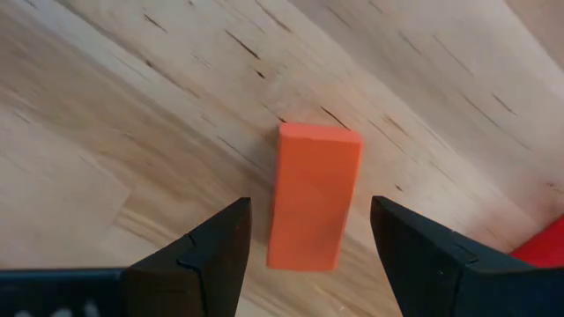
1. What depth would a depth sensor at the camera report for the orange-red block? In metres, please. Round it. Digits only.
0.10
